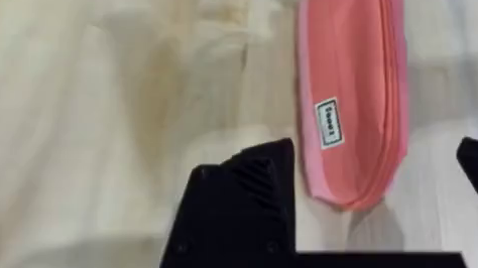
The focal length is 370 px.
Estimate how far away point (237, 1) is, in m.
0.355
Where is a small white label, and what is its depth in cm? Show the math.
Pixel: (327, 107)
Edges: (325, 101), (333, 146)
Apparent span = sqrt((333 - 325)^2 + (146 - 101)^2) = 46 px
Actual span ≈ 3.8 cm
Distance from the camera = focal length * actual span / apparent span = 370 * 3.8 / 46 = 30.6 cm
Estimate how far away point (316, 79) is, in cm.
31.2
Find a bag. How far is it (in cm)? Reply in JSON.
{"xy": [353, 94], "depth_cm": 28.0}
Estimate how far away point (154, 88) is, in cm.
30.3
